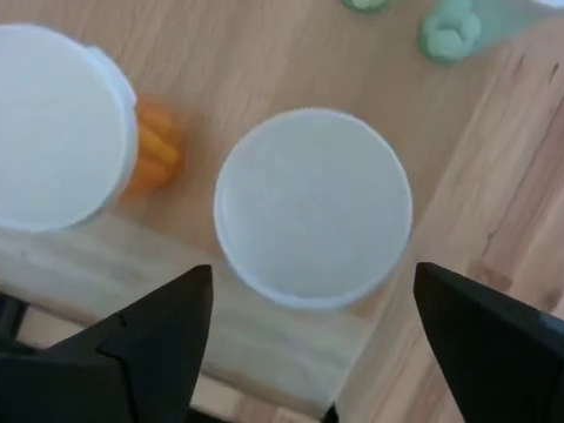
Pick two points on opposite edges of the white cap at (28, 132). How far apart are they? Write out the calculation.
Physical size ≈ 4.5 cm
Edge pixels: (28, 25), (28, 230)
Apparent size = 230 - 25 = 205 px
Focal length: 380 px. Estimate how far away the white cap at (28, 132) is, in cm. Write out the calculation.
Distance = focal length · physical size / apparent size = 380 · 4.5 / 205 = 8.3 cm
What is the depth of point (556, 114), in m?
0.293
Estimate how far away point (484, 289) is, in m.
0.086
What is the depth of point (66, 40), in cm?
8.2
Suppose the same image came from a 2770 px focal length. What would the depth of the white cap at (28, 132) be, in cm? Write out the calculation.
Distance = focal length · physical size / apparent size = 2770 · 4.5 / 205 = 60.8 cm
